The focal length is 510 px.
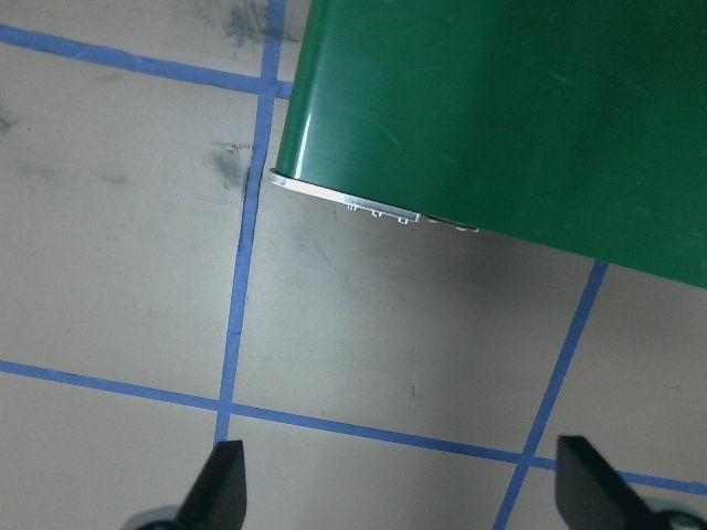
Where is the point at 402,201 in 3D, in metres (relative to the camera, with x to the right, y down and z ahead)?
(0.023, -0.032, 0.263)

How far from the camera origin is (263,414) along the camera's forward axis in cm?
39.4

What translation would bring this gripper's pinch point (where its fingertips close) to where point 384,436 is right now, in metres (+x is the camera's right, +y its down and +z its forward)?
(0.009, 0.076, 0.238)

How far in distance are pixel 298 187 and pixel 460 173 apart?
8.2 cm

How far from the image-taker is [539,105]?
25.0 centimetres

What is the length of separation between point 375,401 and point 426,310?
0.084 metres

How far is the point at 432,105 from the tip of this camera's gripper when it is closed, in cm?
16.5

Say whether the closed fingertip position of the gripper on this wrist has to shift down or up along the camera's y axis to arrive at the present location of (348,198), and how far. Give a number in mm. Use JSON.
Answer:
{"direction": "up", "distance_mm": 92}

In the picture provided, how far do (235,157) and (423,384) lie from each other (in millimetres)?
211

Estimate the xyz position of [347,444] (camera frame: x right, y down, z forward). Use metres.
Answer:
(-0.009, 0.142, 0.401)

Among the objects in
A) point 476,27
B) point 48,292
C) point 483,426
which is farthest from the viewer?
point 483,426

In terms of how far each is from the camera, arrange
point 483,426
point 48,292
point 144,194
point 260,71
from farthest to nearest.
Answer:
point 483,426 > point 48,292 > point 144,194 > point 260,71

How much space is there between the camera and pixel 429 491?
41.5 centimetres

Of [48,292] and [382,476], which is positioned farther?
[382,476]

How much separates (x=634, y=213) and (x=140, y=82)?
295 mm

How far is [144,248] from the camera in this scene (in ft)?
1.150

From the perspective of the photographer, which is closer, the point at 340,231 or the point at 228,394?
the point at 340,231

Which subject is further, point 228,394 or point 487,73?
point 228,394

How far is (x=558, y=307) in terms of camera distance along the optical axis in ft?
1.182

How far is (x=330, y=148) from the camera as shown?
0.256 m

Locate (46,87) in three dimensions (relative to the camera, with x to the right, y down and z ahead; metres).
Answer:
(-0.194, -0.110, 0.316)

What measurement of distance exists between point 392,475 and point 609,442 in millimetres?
172

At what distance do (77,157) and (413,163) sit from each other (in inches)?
8.76

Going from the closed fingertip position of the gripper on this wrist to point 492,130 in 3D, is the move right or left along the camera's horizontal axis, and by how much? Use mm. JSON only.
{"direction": "right", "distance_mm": 54}

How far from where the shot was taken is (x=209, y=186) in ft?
1.101

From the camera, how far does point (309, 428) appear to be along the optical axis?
397 mm

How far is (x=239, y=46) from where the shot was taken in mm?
307
